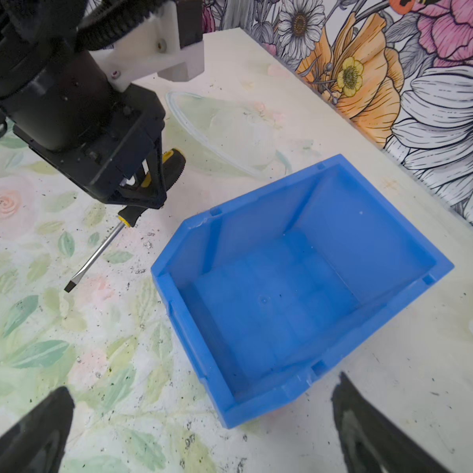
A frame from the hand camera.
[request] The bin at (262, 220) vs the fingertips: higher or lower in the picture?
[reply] higher
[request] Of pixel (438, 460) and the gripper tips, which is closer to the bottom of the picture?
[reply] pixel (438, 460)
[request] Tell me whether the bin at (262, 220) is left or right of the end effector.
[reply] right
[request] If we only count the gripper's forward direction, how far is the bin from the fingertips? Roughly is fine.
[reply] around 22 centimetres
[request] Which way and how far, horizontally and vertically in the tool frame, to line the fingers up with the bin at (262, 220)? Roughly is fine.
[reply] right by 7 centimetres / down by 2 centimetres
